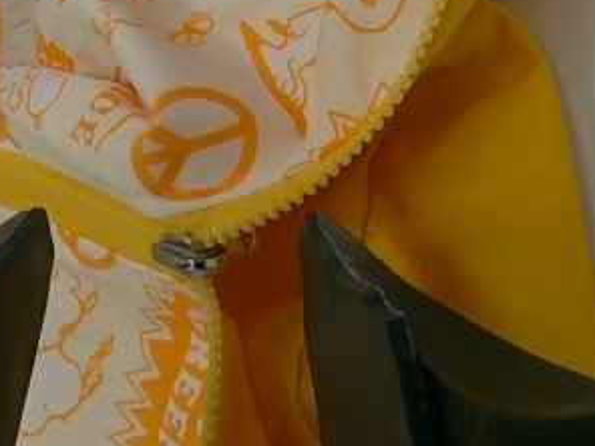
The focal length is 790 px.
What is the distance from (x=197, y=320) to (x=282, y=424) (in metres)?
0.035

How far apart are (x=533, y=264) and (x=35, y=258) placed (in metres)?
0.113

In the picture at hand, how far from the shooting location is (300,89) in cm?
19.0

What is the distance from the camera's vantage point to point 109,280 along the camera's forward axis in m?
0.228

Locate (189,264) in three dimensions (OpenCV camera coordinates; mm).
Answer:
(-25, 9, 184)

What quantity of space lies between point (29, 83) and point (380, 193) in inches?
4.24

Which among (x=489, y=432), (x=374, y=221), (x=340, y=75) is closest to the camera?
(x=489, y=432)

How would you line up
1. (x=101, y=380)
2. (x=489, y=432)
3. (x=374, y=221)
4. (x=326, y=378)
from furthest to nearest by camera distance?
(x=101, y=380) > (x=374, y=221) > (x=326, y=378) > (x=489, y=432)

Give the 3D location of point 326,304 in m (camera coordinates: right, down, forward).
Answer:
(0.004, 0.012, 0.123)

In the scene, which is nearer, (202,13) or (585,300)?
(585,300)

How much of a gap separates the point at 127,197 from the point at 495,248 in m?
0.089

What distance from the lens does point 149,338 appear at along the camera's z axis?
22.4cm

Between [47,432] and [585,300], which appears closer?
[585,300]

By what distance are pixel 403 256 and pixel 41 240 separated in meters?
0.095

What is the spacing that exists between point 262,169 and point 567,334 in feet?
0.250

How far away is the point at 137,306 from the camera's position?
22.5 centimetres

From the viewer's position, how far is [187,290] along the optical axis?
205 mm

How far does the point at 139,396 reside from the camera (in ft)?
0.733

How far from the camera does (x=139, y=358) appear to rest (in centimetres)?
22.5

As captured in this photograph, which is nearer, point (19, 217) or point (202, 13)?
point (19, 217)

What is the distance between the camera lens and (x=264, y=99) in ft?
0.632

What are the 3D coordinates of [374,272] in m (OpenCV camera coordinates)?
(0.011, 0.007, 0.116)

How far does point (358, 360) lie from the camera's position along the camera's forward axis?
3.99 inches
